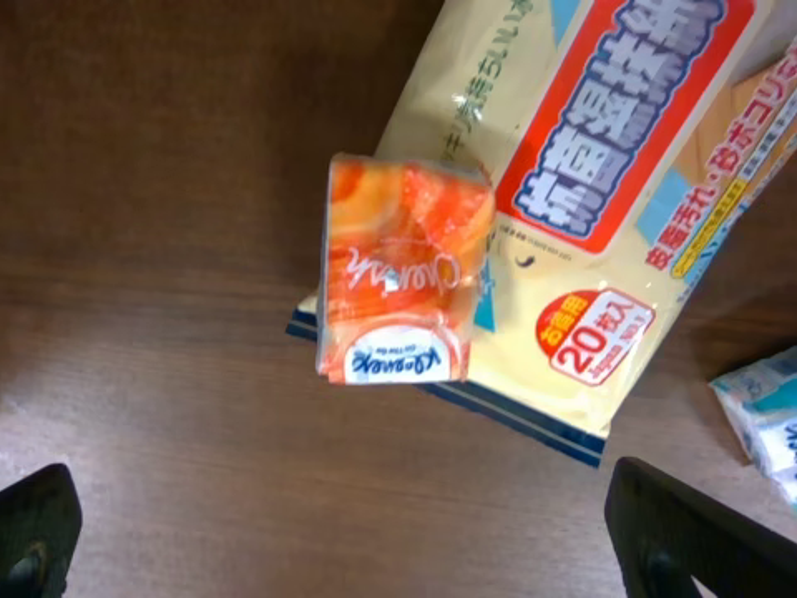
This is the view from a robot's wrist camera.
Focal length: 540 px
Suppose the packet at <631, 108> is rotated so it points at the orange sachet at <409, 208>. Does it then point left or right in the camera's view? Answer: left
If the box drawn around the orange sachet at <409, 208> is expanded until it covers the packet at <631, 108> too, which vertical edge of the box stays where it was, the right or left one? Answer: left
